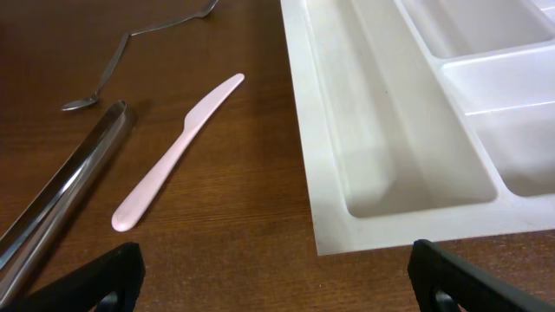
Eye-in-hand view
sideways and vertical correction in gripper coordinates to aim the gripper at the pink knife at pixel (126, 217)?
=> 11.6 cm left; 6.4 cm down.
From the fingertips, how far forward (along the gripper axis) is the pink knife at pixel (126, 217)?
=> 10.1 cm.
